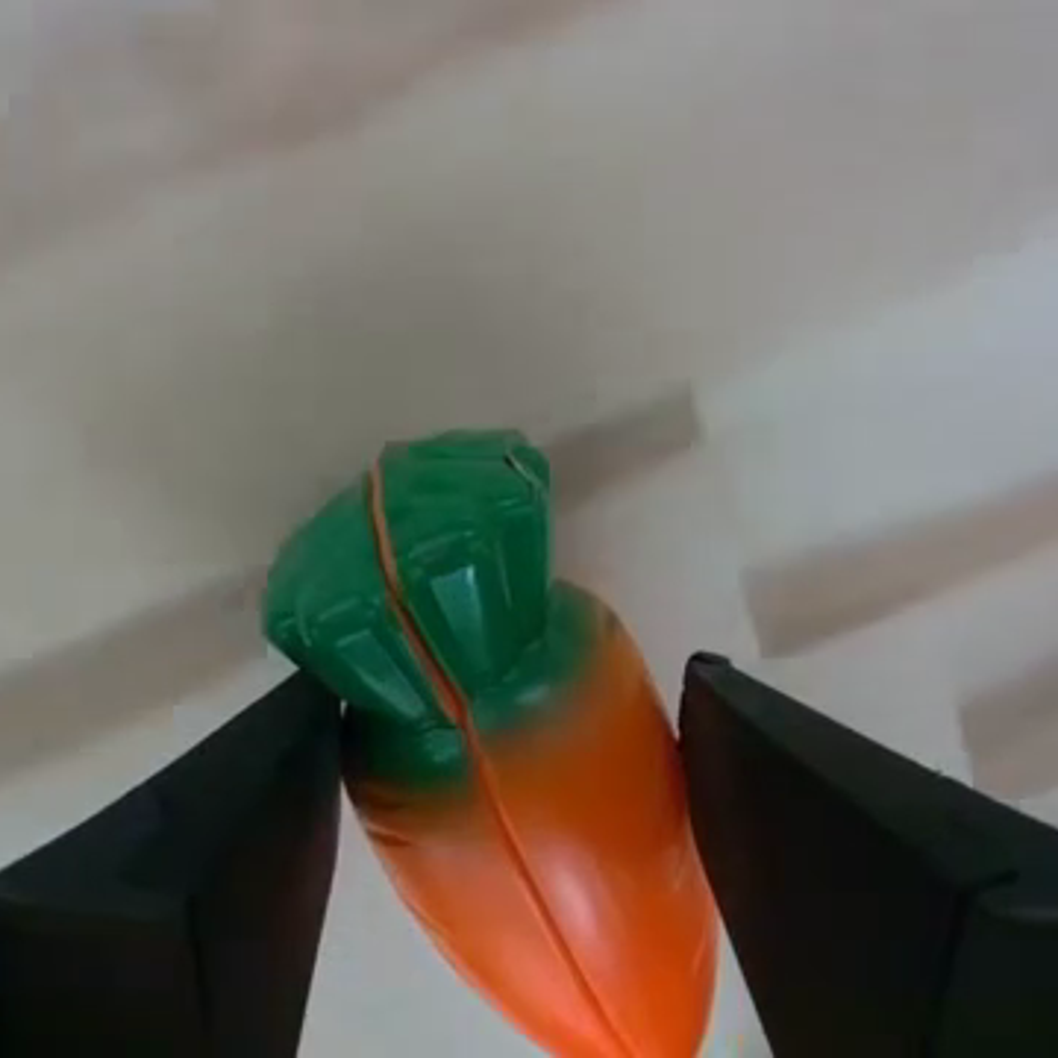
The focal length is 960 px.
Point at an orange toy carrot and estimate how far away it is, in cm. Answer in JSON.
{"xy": [509, 747], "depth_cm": 9.4}
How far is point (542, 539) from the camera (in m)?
0.10
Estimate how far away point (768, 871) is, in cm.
8.3
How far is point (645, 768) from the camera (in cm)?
10.0
